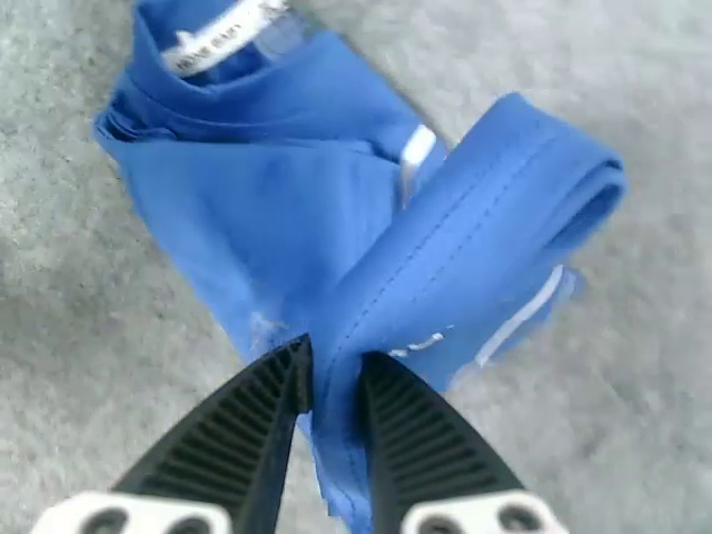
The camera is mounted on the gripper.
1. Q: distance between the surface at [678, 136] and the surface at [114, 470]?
roughly 299 mm
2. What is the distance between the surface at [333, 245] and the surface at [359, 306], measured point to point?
roughly 79 mm
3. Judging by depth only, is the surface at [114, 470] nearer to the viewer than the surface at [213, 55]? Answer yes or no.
no
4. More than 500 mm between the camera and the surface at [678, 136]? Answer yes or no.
no
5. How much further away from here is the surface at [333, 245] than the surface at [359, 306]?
roughly 76 mm
